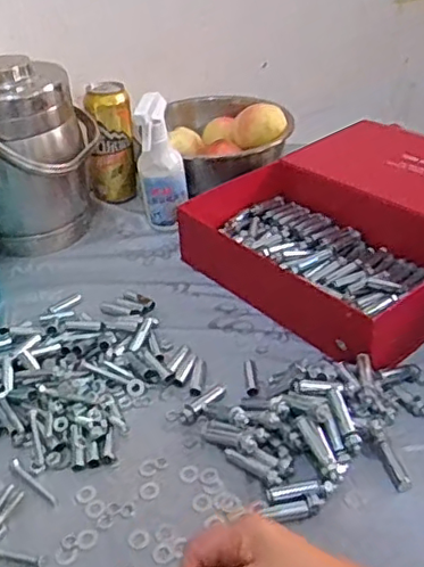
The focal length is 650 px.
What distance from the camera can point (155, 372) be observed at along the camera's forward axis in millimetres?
646

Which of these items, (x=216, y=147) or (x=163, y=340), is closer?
(x=163, y=340)

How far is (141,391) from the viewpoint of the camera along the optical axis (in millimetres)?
637

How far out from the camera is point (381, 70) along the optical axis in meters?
1.433

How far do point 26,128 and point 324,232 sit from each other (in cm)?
39.1

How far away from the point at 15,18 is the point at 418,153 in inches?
23.83

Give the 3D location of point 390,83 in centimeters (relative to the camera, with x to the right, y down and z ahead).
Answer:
(40.8, -45.8, 145.4)

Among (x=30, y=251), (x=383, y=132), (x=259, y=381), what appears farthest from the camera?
(x=383, y=132)

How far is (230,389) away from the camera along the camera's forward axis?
62.9 centimetres

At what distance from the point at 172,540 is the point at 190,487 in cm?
4.8

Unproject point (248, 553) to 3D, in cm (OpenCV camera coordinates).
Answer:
(2.2, 16.1, 41.5)

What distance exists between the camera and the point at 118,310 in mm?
735

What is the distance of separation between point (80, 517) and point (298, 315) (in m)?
0.288

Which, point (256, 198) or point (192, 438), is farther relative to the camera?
point (256, 198)

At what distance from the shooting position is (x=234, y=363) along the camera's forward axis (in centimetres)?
65.5

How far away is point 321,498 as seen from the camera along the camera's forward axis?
0.522m

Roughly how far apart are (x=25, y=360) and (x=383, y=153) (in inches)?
20.74

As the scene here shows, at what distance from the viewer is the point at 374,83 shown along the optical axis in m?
1.456

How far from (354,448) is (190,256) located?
336 mm

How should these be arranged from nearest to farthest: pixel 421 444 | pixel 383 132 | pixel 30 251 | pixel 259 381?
pixel 421 444 < pixel 259 381 < pixel 30 251 < pixel 383 132

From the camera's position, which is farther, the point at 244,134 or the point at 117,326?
the point at 244,134

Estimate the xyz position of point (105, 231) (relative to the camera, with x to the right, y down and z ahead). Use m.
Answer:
(-0.148, -0.073, 0.894)

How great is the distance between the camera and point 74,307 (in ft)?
2.433
